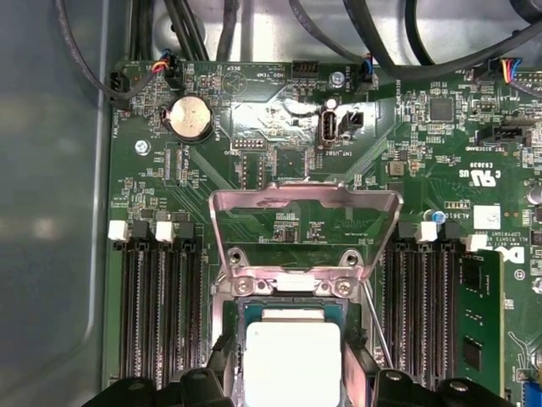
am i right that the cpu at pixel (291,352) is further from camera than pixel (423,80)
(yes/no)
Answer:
No.
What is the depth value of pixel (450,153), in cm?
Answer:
16.6cm.
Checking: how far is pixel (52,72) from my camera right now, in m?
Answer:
0.126m.
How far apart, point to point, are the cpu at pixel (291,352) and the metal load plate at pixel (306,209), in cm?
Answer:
6.6cm.
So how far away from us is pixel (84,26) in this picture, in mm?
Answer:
146mm.
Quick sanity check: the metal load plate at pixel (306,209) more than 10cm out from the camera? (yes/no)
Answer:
Yes.
